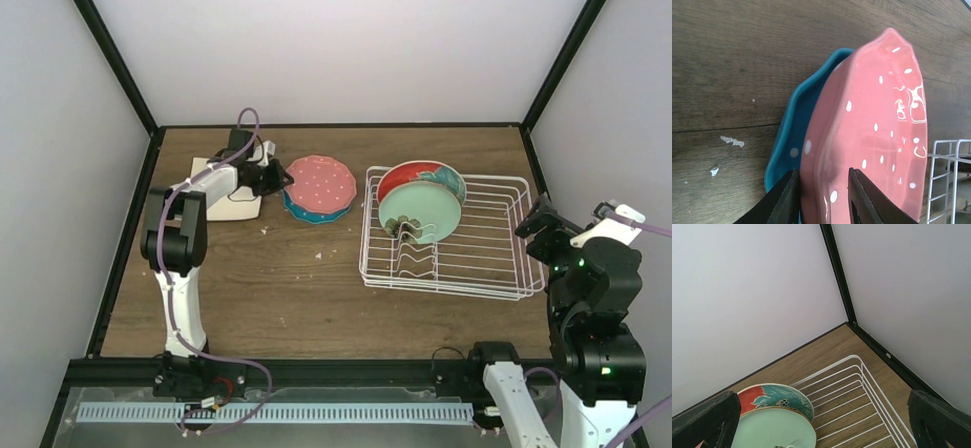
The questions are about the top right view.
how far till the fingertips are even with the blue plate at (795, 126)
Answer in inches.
I'd say 2.1 inches.
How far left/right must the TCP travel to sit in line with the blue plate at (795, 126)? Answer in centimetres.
Approximately 2.2 centimetres left.
